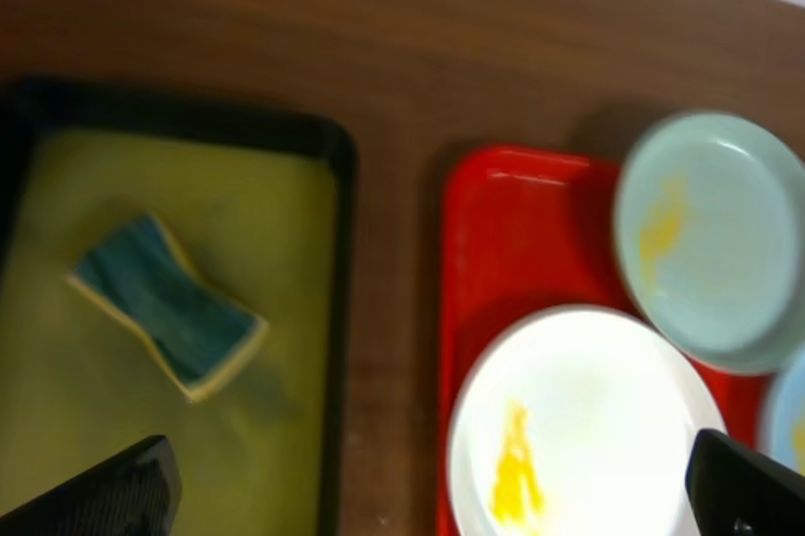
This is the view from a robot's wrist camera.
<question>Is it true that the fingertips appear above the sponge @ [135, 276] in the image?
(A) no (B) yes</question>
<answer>A</answer>
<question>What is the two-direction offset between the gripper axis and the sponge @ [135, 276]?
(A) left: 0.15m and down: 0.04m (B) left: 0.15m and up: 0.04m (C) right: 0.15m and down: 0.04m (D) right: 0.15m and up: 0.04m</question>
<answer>A</answer>
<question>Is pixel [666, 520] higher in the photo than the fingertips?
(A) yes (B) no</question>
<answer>B</answer>
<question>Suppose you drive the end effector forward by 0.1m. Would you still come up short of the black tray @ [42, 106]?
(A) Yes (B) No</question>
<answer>A</answer>
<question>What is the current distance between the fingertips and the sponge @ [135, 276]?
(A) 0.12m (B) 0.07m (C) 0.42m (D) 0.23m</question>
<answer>D</answer>
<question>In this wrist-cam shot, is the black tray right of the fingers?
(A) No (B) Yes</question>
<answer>A</answer>
